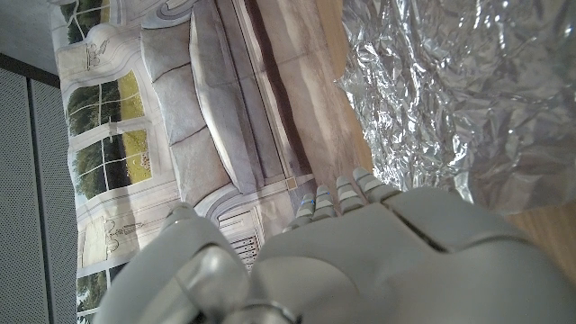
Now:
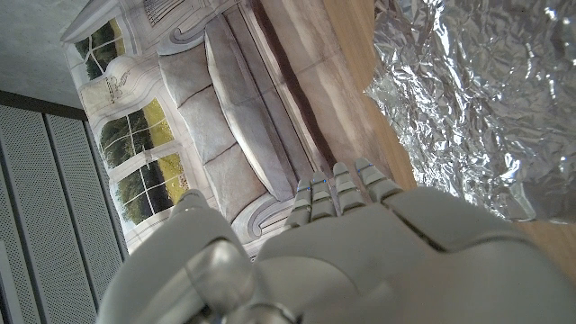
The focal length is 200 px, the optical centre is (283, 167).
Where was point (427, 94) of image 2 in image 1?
[388, 77]
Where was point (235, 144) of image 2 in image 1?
[204, 127]
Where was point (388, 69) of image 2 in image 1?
[353, 51]
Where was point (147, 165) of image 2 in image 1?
[110, 137]
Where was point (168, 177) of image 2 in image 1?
[130, 154]
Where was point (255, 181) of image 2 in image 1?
[219, 169]
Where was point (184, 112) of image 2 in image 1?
[157, 87]
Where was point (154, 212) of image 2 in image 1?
[108, 188]
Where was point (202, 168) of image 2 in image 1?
[167, 149]
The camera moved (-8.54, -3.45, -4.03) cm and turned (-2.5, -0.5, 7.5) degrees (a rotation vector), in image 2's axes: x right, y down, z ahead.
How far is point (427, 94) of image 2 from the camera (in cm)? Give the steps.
In image 1: (388, 77)
Lens distortion: small, but non-square pixels can throw off triangulation
Estimated depth ≈ 27.6 cm
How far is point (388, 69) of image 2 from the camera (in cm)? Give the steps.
In image 1: (353, 51)
Lens distortion: small, but non-square pixels can throw off triangulation
Estimated depth ≈ 32.4 cm
